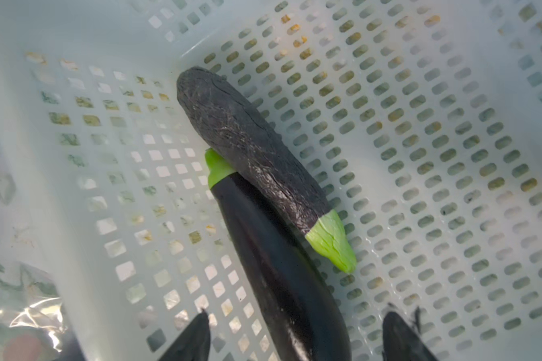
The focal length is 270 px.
<question>In the photo, is the eggplant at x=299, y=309 further right or further left than the white basket at x=451, y=74?</question>
<answer>Left</answer>
<question>On the screen, to get to the eggplant, which vertical direction does the white basket at x=451, y=74 need to take?</question>
<answer>Down</answer>
